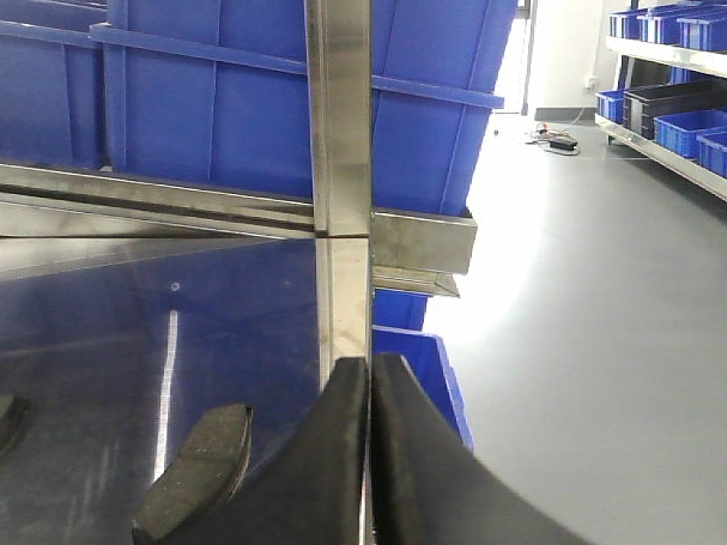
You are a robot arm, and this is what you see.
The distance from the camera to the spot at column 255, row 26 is 658 mm.
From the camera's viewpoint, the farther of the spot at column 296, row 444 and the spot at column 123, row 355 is the spot at column 123, row 355.
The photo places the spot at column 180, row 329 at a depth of 482 mm.
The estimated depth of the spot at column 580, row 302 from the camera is 2526 mm.
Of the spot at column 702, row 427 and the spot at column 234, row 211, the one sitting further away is the spot at column 702, row 427.
